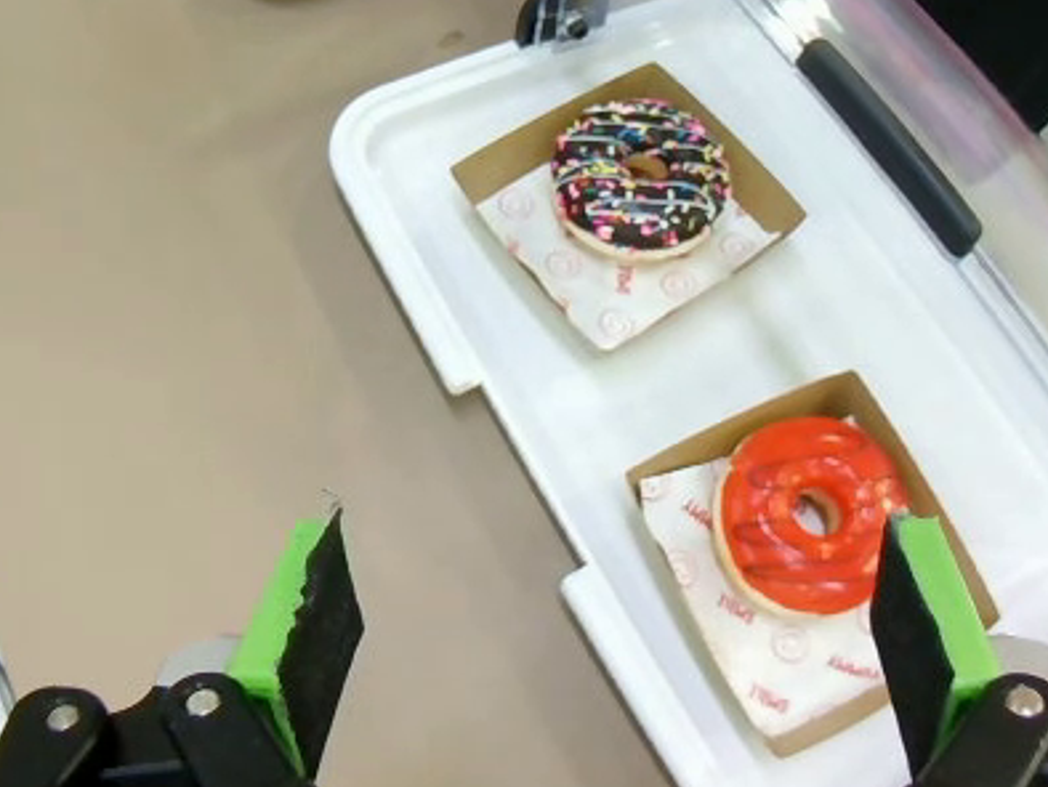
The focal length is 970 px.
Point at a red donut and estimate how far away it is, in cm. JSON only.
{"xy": [809, 463], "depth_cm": 42.0}
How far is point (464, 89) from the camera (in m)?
0.526
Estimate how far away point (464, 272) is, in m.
0.486
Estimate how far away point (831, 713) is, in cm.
39.0
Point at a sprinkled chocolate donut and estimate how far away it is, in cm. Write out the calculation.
Pixel: (637, 166)
Edge pixels: (554, 179), (730, 179)
Apparent span = 730 - 554 = 176 px
Actual span ≈ 9.1 cm
Distance from the camera = focal length · actual span / apparent span = 970 · 9.1 / 176 = 50.2 cm
